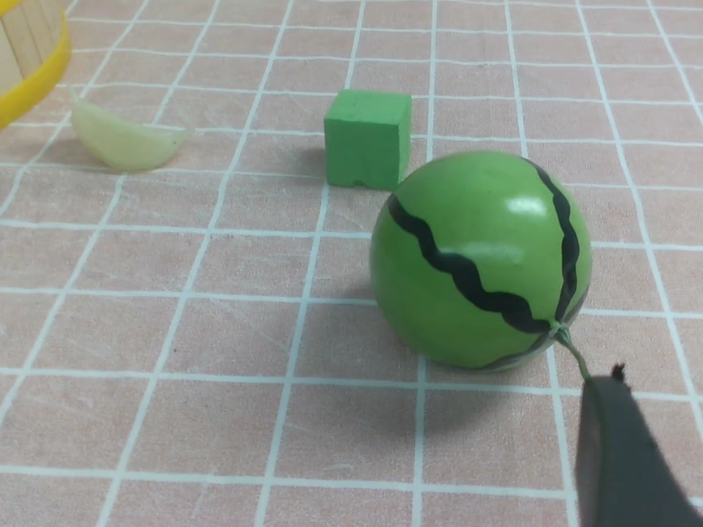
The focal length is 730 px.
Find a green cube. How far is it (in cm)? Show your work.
Location: (367, 124)
Opposite edges: (362, 186), (370, 91)
Span in the image = √((370 − 362)² + (186 − 91)²) = 95 px
Real span ≈ 4.5 cm
Depth = focal length × real span ÷ span in the image = 730 × 4.5 ÷ 95 = 34.6 cm
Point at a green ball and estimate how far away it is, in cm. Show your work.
Location: (482, 246)
Opposite edges: (406, 341), (552, 179)
Span in the image = √((552 − 406)² + (341 − 179)²) = 218 px
Real span ≈ 7.3 cm
Depth = focal length × real span ÷ span in the image = 730 × 7.3 ÷ 218 = 24.4 cm
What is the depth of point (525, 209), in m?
0.23
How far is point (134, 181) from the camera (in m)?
0.35
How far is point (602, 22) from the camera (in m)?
0.48
